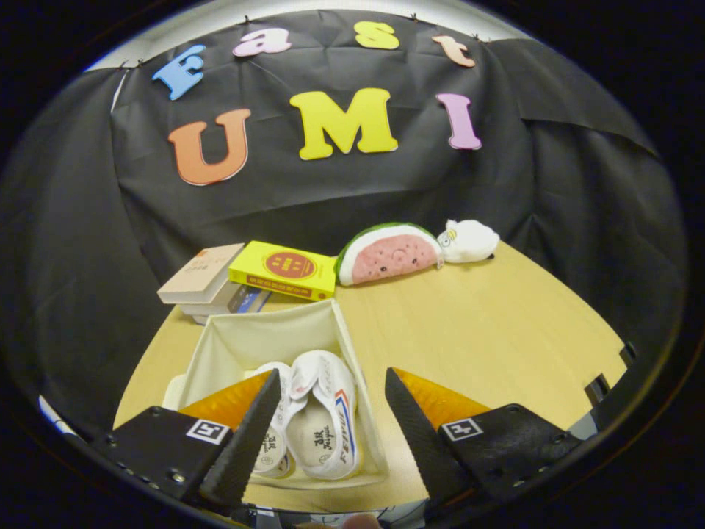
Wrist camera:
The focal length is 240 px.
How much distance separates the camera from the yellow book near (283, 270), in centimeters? Approx. 56.4 cm.
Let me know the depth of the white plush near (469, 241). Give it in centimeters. Approx. 61.0 cm.
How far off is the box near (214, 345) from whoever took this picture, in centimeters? Approx. 28.9 cm.
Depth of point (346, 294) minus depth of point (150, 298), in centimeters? Approx. -9.7 cm.
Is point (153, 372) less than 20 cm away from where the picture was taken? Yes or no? No.
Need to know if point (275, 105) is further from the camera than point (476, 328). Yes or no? Yes.
